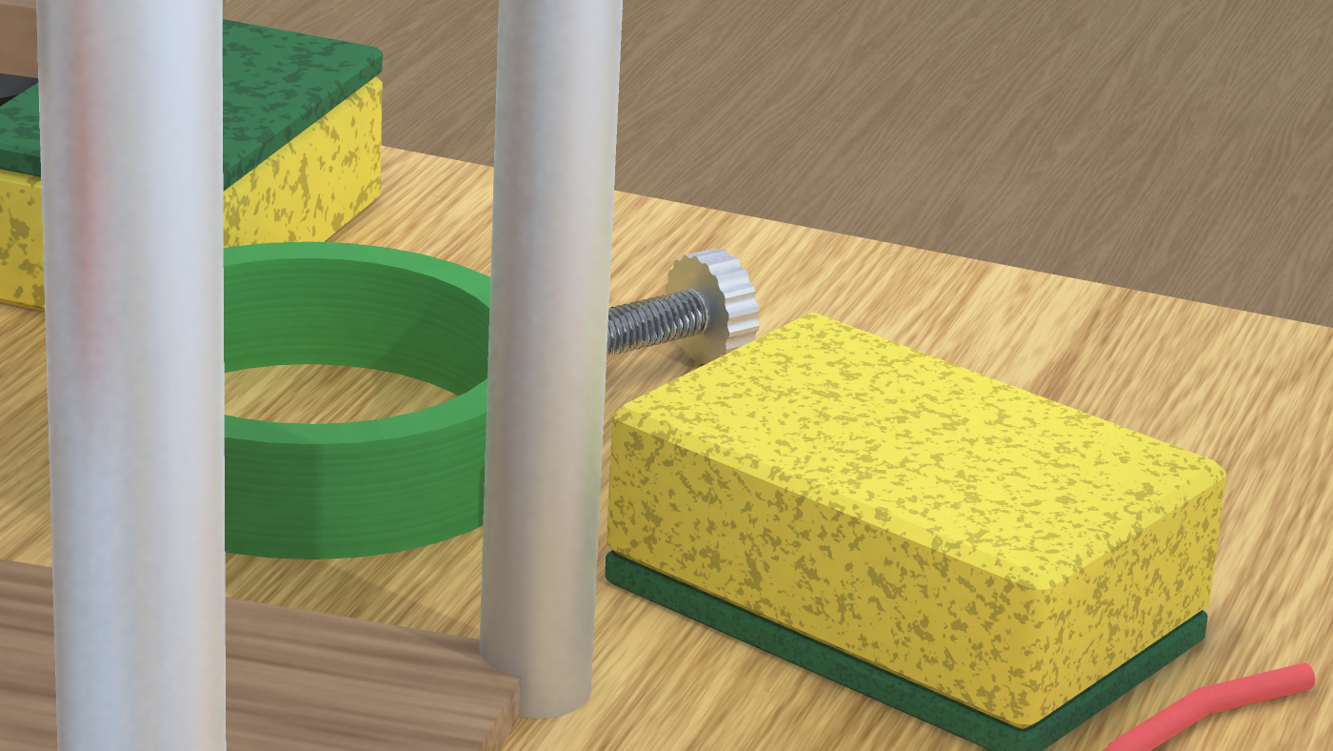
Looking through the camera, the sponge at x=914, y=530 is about 613 millimeters away.
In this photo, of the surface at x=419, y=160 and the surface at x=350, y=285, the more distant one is the surface at x=419, y=160.
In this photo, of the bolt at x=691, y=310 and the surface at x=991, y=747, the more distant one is the bolt at x=691, y=310.
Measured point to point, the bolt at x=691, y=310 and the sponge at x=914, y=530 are 140 millimeters apart.
